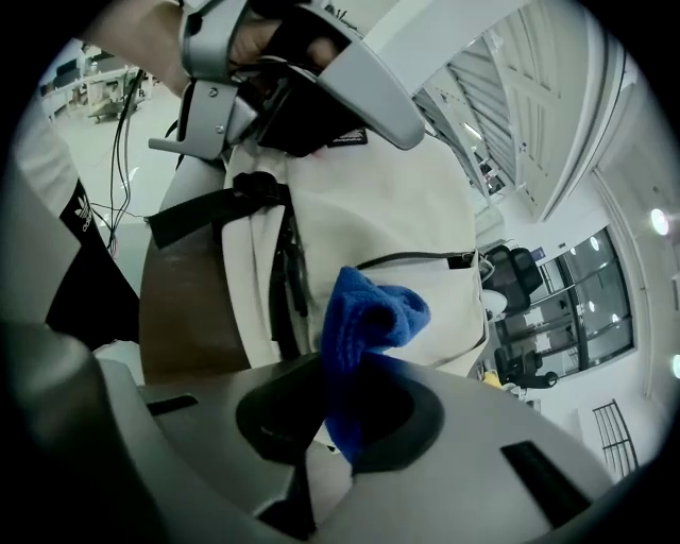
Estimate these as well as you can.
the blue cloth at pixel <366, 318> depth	8.7 cm
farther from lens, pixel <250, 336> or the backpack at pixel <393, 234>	the backpack at pixel <393, 234>
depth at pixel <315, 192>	12.1 cm
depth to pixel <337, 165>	12.8 cm
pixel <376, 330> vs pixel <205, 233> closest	pixel <376, 330>
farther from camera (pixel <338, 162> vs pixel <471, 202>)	pixel <471, 202>
